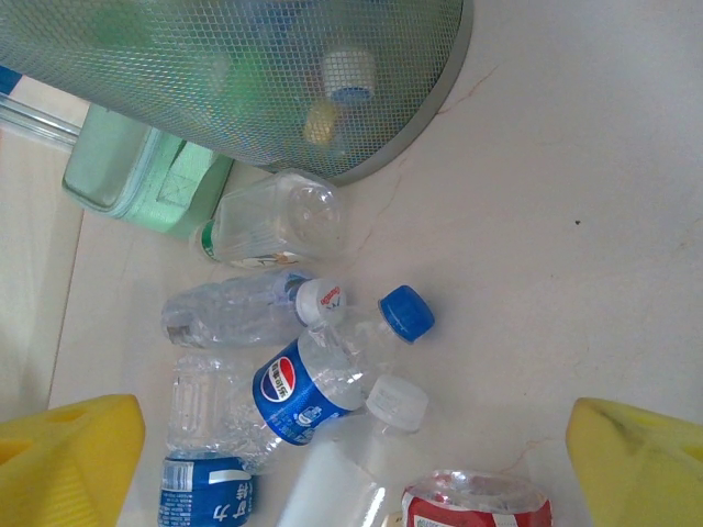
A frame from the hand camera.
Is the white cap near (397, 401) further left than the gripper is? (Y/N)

N

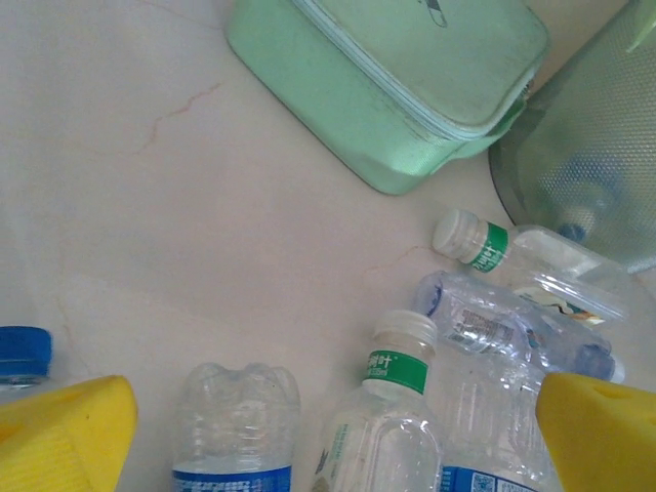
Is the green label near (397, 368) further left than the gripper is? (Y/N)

N

